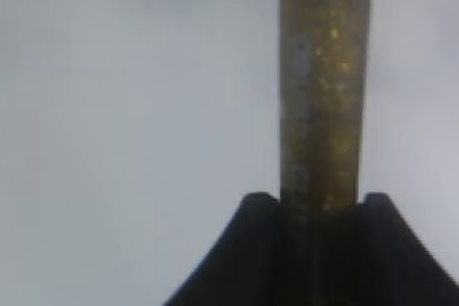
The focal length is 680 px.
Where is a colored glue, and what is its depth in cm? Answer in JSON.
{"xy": [327, 29], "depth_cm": 9.8}
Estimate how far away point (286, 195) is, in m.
0.11
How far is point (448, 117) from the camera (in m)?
0.40
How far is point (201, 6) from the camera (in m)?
0.35
